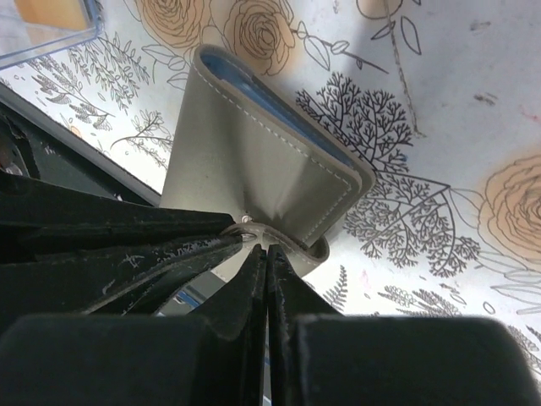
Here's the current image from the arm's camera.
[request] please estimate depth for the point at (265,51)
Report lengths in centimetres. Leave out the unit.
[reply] 12.6
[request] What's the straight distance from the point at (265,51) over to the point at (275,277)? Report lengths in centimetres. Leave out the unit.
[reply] 7.6
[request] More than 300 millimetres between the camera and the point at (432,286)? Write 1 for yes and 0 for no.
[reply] 0
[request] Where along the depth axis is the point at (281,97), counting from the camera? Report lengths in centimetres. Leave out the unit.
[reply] 13.0
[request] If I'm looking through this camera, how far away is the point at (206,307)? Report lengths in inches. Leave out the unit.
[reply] 3.4
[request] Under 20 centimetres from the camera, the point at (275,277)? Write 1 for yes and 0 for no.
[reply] 1
